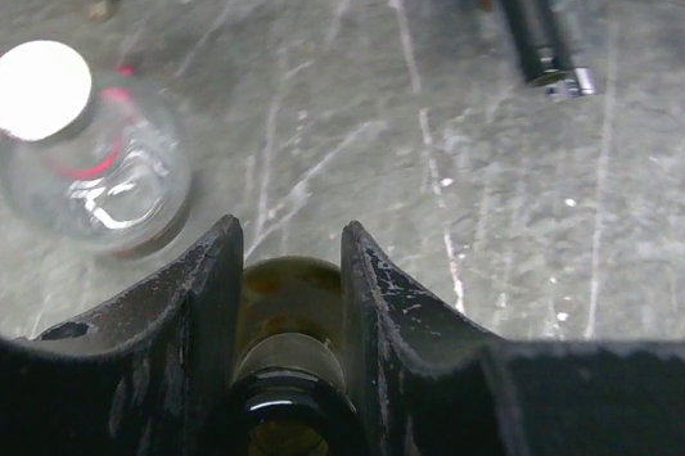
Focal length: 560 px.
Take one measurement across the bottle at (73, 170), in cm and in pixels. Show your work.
Real size ≈ 8.5 cm
Edges: (46, 230), (119, 73)
Apparent size = √((119 - 46)² + (230 - 73)²) = 173 px
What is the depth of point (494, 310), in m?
0.435
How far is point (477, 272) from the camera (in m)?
0.440
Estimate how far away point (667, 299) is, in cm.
46.6
